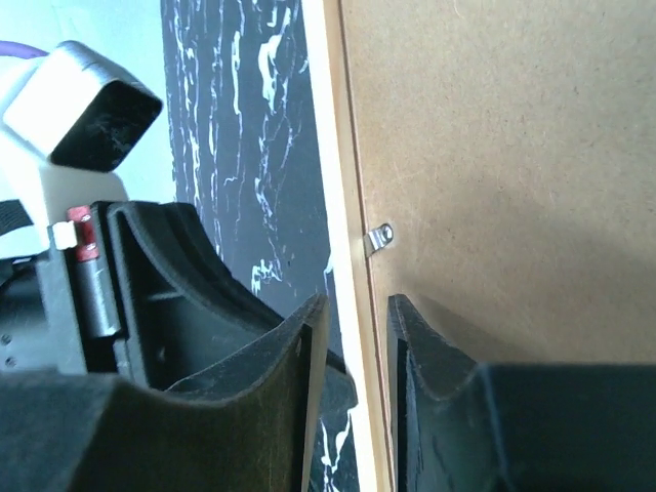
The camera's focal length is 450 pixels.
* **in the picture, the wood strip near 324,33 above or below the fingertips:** above
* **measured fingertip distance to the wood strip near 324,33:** 0.106 m
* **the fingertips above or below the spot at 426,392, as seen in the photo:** above
